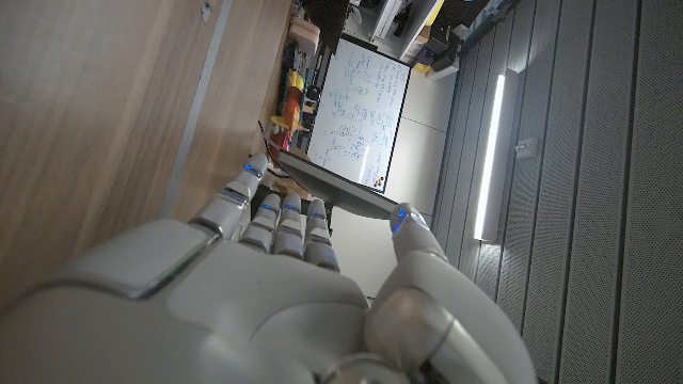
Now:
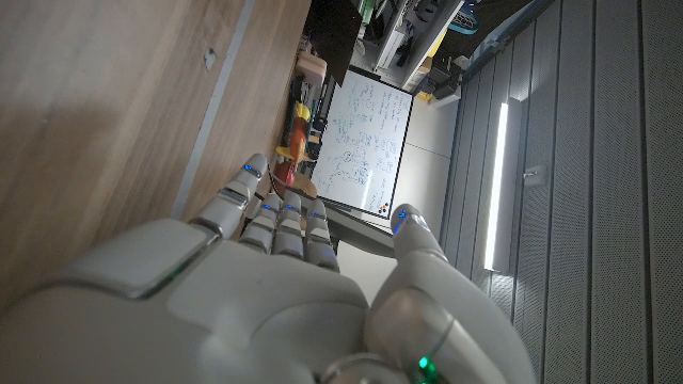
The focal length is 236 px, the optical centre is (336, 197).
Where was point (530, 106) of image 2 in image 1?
[527, 78]
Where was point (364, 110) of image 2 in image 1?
[360, 82]
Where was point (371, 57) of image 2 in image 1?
[368, 25]
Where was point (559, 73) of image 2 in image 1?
[558, 42]
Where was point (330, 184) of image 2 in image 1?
[326, 158]
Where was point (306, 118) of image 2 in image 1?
[300, 88]
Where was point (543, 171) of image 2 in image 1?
[535, 143]
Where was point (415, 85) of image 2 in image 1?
[413, 57]
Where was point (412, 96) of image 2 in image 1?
[409, 68]
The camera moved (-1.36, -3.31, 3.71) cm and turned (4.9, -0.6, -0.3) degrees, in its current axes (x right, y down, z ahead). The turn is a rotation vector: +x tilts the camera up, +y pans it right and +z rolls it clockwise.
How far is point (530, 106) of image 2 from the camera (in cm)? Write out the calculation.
In image 1: (527, 78)
Lens distortion: small, but non-square pixels can throw off triangulation
Depth by eye: about 174.0 cm
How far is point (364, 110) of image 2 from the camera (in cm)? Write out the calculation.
In image 1: (360, 82)
Lens distortion: small, but non-square pixels can throw off triangulation
Depth by eye: about 217.4 cm
